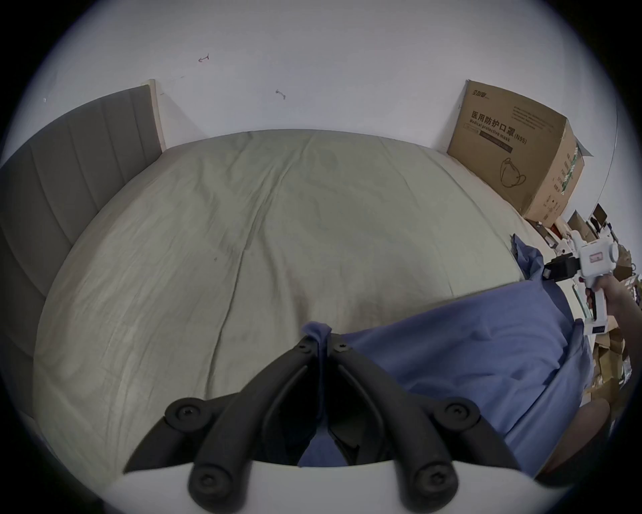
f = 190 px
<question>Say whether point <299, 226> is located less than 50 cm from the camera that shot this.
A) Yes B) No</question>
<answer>A</answer>
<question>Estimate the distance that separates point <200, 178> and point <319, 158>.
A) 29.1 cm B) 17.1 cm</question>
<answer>A</answer>
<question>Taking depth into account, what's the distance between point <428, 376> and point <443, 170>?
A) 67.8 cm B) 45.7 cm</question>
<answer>A</answer>
